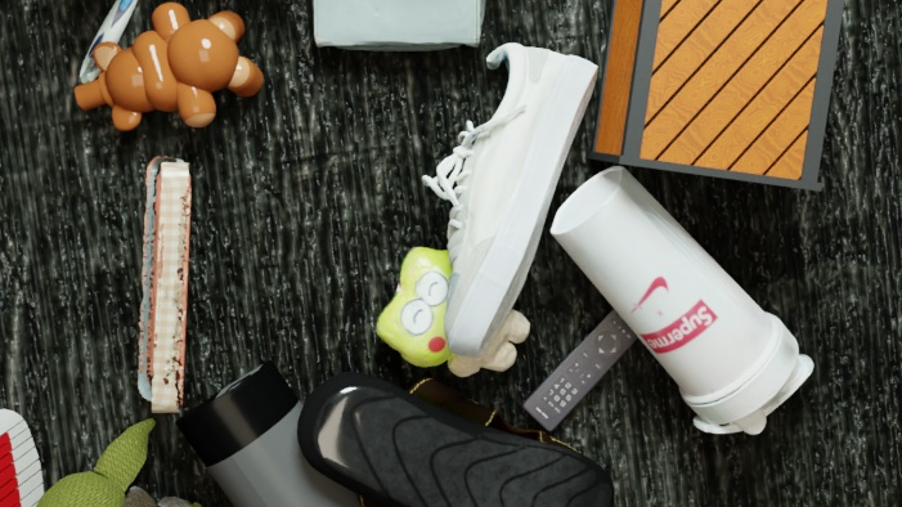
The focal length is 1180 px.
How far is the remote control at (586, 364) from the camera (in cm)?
92.5
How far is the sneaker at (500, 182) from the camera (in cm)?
87.0
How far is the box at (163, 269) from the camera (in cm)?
87.1
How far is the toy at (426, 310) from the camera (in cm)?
90.1
